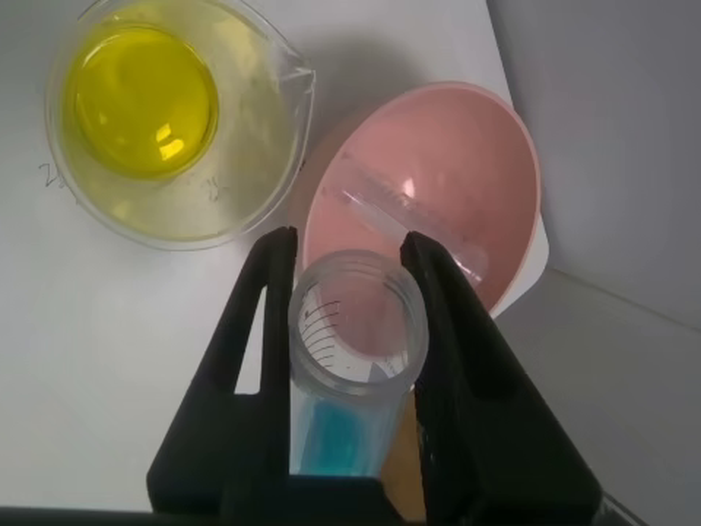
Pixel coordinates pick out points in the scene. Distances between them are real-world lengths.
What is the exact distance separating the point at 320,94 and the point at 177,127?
0.276 feet

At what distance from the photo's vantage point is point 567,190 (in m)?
0.362

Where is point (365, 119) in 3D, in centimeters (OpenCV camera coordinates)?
(0.6, -6.2, 20.8)

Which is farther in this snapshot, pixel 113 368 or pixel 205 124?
pixel 113 368

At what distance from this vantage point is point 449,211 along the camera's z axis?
12.21 inches

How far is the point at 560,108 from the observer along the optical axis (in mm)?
319

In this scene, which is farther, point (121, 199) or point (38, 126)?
point (121, 199)

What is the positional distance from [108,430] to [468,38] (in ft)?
1.079

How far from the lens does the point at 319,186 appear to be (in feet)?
0.677

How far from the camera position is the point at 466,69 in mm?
314

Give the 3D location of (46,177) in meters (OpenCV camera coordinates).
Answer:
(-0.145, -0.041, 0.213)

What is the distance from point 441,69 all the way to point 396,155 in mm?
69

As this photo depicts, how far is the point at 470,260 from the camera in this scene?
0.997ft

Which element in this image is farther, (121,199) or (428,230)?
(428,230)

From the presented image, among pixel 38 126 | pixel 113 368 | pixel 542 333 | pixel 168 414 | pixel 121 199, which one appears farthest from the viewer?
pixel 542 333

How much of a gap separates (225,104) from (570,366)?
38.0 cm

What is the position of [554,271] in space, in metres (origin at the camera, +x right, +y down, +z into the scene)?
(0.183, 0.007, 0.445)

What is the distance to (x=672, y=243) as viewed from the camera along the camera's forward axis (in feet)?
1.054

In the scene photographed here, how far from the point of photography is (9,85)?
194 millimetres

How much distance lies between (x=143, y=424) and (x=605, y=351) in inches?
14.82

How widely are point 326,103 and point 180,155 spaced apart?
0.294 ft

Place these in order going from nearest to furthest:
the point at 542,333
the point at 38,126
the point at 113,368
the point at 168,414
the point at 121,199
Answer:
the point at 38,126, the point at 121,199, the point at 113,368, the point at 168,414, the point at 542,333

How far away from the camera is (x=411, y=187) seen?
0.300 m
